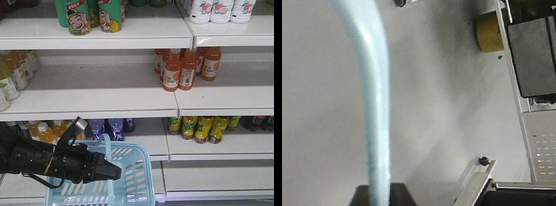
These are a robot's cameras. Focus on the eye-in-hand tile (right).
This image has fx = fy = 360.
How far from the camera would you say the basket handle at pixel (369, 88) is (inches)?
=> 3.6 inches
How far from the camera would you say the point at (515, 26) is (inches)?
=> 76.7 inches
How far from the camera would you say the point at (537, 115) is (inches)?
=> 81.8 inches
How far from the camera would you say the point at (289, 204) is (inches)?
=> 44.5 inches
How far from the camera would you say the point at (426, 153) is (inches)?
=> 74.1 inches
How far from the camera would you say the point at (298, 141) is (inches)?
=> 46.2 inches
